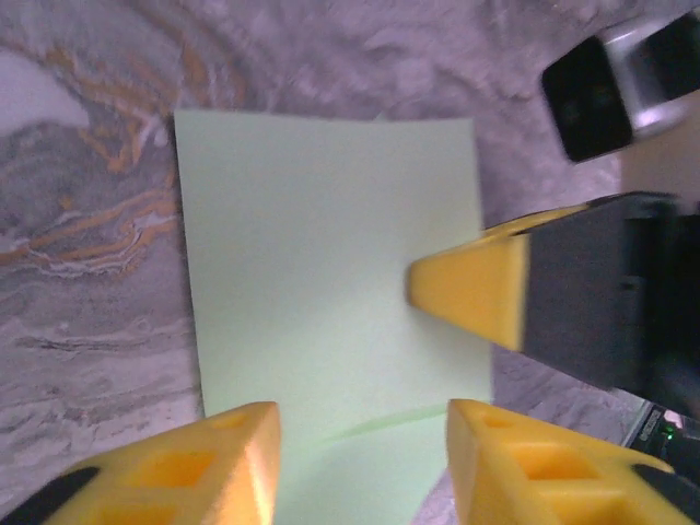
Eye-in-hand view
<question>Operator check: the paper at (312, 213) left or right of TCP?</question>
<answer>Left, as far as I can tell.</answer>
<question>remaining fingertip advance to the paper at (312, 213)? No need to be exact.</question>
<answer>Roughly 0.07 metres.</answer>
